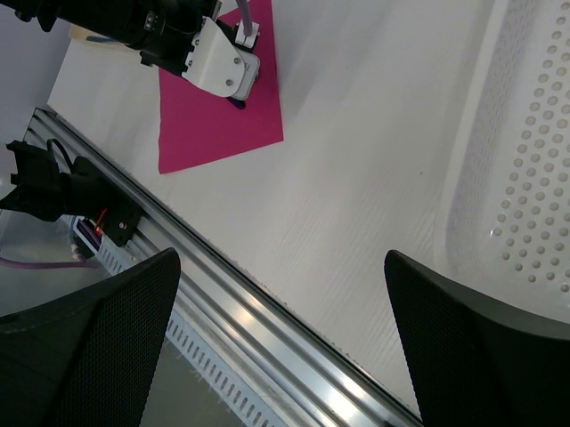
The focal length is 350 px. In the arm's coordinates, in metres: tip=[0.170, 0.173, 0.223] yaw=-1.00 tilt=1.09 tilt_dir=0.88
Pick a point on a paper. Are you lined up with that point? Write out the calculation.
Paper: pixel (205, 129)
Where the gripper would land if lowered vertically: (394, 258)
Error right in the image ≈ -0.240 m
Error up in the image ≈ 0.170 m
Image right, in the arm's axes = (cos(yaw), sin(yaw)) = (cos(-1.00), sin(-1.00)) = (0.540, -0.841)
Image up, in the arm's axes = (-sin(yaw), cos(yaw)) = (0.841, 0.540)
Move = error right × image right + error up × image up = -0.240 × (0.540, -0.841) + 0.170 × (0.841, 0.540) = (0.013, 0.294) m
Goal = tip + move = (0.170, 0.173) + (0.013, 0.294) = (0.183, 0.467) m
Length of the move = √(0.013² + 0.294²) = 0.294 m
Lined up (within 0.02 m)? 0.294 ≥ 0.02, so no
